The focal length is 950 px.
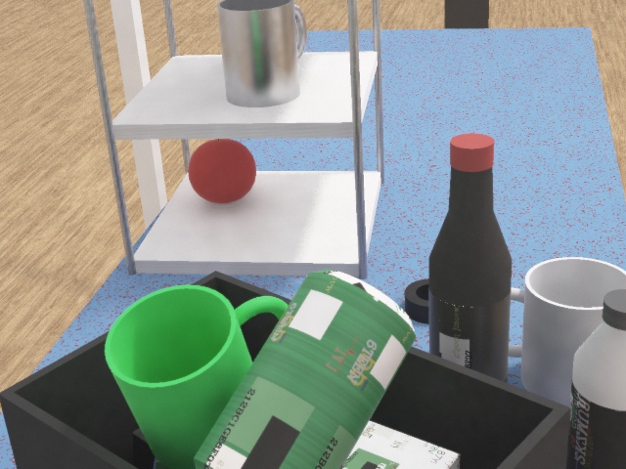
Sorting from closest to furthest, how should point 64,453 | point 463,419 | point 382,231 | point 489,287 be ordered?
point 64,453
point 463,419
point 489,287
point 382,231

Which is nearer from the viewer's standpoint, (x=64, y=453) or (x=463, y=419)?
(x=64, y=453)

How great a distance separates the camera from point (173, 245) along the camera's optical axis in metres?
1.022

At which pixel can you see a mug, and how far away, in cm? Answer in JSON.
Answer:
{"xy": [261, 51], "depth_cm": 92.3}

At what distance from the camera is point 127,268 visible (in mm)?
1000

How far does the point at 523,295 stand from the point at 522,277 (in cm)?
18.7

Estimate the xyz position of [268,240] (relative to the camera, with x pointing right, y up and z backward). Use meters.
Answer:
(-0.048, -0.007, -1.019)

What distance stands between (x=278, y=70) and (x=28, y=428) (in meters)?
0.466

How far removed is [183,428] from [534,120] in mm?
918

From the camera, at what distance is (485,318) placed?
0.689m

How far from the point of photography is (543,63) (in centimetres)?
158.1

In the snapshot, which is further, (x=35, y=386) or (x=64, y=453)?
(x=35, y=386)

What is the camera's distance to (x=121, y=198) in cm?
96.1

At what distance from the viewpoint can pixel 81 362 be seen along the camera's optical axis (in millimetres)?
651

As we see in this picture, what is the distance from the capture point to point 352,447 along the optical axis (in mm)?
523

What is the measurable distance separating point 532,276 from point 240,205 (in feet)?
1.408

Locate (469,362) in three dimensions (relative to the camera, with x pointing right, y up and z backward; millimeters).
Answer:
(116, -95, -705)

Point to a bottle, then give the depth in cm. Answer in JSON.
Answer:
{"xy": [619, 389], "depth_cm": 59.9}

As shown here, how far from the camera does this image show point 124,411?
69.5cm
